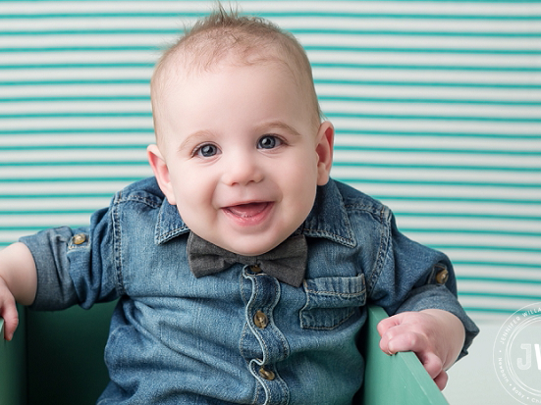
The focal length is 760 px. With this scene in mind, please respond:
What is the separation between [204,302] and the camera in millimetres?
831

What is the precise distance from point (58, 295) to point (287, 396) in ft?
0.95

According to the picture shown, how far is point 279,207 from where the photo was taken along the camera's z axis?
76cm

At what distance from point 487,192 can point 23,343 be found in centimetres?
120

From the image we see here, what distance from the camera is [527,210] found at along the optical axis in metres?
1.79

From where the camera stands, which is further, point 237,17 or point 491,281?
point 491,281

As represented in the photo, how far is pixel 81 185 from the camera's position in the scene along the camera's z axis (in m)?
1.69

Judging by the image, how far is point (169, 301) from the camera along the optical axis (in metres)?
0.84

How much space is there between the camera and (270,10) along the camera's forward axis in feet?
5.33

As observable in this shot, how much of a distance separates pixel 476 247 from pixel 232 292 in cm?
109

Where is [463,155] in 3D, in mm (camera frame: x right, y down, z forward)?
(438, -107, 1739)

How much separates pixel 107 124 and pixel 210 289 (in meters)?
0.93

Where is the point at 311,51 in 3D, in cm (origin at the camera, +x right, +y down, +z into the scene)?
(9, -33, 166)

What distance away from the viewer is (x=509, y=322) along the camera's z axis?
3.74 ft

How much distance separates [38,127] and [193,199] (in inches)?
39.2

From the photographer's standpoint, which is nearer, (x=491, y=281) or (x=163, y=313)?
(x=163, y=313)

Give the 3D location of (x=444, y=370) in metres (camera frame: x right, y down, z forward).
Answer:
(0.18, 0.17, 0.79)

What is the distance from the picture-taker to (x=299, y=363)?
83 centimetres

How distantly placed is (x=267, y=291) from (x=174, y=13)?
0.97 m

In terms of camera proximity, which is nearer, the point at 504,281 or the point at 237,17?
the point at 237,17

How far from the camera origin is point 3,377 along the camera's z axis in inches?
28.2
